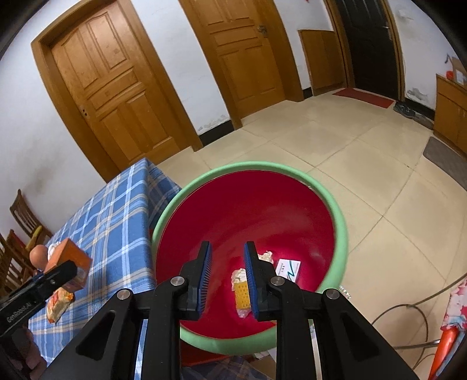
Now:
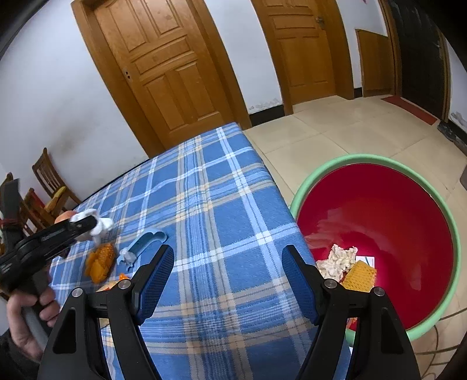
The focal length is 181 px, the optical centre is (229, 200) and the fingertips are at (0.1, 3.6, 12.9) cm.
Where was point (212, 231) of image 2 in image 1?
[105, 248]
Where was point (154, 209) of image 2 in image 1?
[85, 237]
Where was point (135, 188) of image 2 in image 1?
[79, 222]
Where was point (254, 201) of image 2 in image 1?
[127, 225]
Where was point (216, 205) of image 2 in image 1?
[111, 230]
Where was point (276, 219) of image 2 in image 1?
[134, 236]
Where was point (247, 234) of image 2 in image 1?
[118, 248]
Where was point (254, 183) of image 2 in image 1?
[131, 211]
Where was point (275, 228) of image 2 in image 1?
[132, 242]
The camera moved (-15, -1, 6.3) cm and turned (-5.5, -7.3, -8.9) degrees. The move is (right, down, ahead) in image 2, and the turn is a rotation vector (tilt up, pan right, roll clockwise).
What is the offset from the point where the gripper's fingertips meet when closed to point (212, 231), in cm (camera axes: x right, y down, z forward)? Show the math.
Match in image 1: (105, 248)
Lens distortion: too large to triangulate
Estimated depth ≈ 18.7 cm
Right of the camera = (x − centre x) × depth ÷ focal length = (212 − 229) × 18.7 ÷ 181 = -1.8 cm
Down from the camera = (y − centre y) × depth ÷ focal length = (231 − 200) × 18.7 ÷ 181 = 3.2 cm
From the fingertips = (right, down, depth) − fingertips = (-1.8, 3.2, 18.7) − (0.1, 3.6, 12.9) = (-1.9, -0.4, 5.8) cm
Between the fingers? no
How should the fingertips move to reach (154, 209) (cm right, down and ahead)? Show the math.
Match in image 1: (85, 237)
Lens distortion: too large to triangulate
Estimated depth ≈ 24.7 cm
Right of the camera ≈ -11.0 cm
Down from the camera ≈ 1.4 cm
From the fingertips = (right, down, depth) − fingertips = (-11.0, 1.4, 24.7) − (0.1, 3.6, 12.9) = (-11.1, -2.2, 11.8) cm
Between the fingers? no
